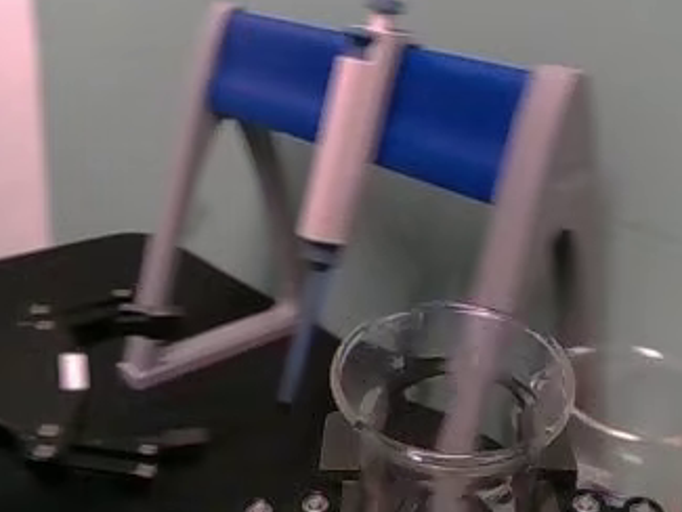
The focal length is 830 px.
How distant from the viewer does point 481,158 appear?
0.41 metres

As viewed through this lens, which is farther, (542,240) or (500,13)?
(500,13)

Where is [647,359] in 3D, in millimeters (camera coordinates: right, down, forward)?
(168, 57, 447)

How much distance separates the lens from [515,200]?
385 mm

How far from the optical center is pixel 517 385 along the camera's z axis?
0.529 ft

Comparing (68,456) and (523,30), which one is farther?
(523,30)

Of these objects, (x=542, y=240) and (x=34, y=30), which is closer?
(x=542, y=240)

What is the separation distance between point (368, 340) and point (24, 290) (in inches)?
25.69

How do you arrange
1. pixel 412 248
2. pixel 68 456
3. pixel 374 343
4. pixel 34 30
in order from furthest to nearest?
pixel 34 30, pixel 412 248, pixel 68 456, pixel 374 343

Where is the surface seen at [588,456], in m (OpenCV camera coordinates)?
(0.118, 0.095, 0.393)

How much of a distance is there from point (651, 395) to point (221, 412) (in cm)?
29.3

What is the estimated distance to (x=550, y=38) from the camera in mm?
477

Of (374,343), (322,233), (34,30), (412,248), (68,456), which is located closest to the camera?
(374,343)

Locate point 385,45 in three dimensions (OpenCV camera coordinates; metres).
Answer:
(0.024, -0.112, 0.429)

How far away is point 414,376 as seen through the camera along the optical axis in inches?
6.56

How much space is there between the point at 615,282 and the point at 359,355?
36.1cm

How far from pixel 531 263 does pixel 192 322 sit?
395 mm

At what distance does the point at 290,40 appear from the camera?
512 mm

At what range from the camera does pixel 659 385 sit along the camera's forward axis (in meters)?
0.44

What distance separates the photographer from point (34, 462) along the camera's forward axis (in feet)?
1.19

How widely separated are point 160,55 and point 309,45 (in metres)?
0.37

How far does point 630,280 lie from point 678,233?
0.04m

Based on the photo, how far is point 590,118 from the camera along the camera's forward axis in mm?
389
